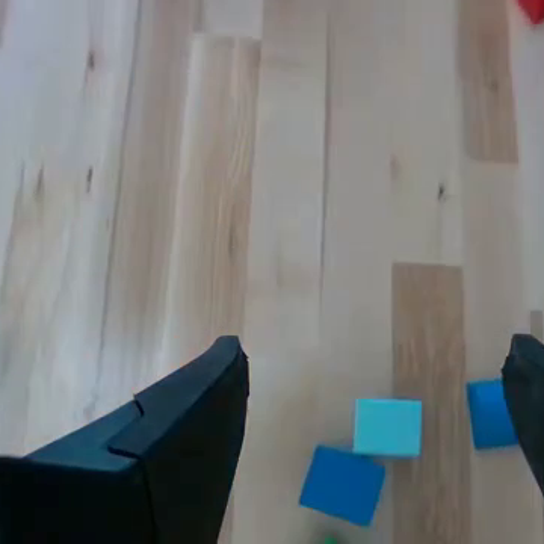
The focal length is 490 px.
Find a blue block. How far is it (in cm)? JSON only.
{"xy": [346, 476], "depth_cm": 25.1}
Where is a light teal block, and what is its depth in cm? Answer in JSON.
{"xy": [387, 416], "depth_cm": 26.3}
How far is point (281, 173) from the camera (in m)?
0.302
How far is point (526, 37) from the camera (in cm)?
35.4
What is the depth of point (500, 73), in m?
0.344
